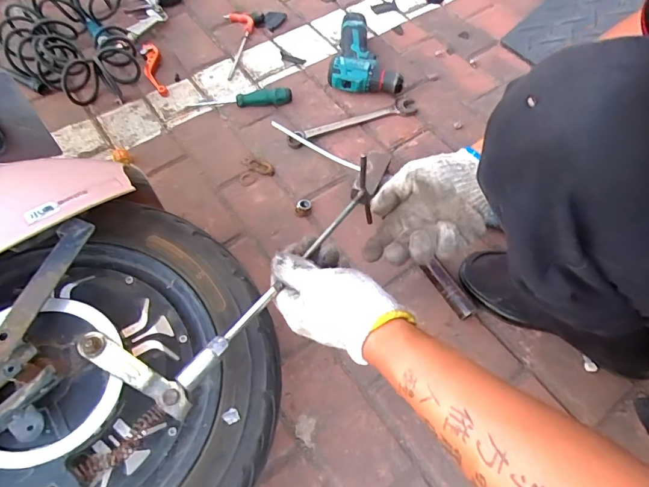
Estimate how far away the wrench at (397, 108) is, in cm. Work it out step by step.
Edge pixels: (287, 141), (414, 103)
Real span parallel to the image plane ~ 24.1 cm
Apparent span = sqrt((414 - 287)**2 + (141 - 103)**2) = 133 px
Focal length ~ 420 px
Depth = focal length * real span / apparent span = 420 * 24.1 / 133 = 76.1 cm
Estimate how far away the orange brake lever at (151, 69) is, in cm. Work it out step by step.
Edge pixels: (149, 42), (161, 96)
Real span parallel to the image plane ~ 10.9 cm
Apparent span = sqrt((161 - 149)**2 + (96 - 42)**2) = 55 px
Depth = focal length * real span / apparent span = 420 * 10.9 / 55 = 83.2 cm
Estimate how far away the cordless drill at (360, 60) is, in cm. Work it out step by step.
Edge pixels: (358, 12), (358, 93)
Real span parallel to the image plane ~ 15.9 cm
Apparent span = 93 - 12 = 81 px
Depth = focal length * real span / apparent span = 420 * 15.9 / 81 = 82.4 cm
